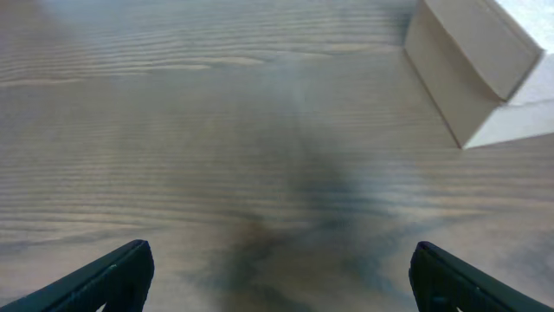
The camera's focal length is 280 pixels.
(1) How far from the camera would you say the box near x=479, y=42 is?
[A] 18.5 cm
[B] 92.5 cm
[C] 31.6 cm
[D] 54.1 cm
Solution: A
(2) To get my fingers lined up with the box, which way and how far do I move sideways?
[A] right: 13.4 cm
[B] left: 13.4 cm
Solution: A
(3) Need the vertical delta between the gripper's pointing axis and the box in tool coordinates.
[A] down: 5.9 cm
[B] up: 5.9 cm
Solution: B
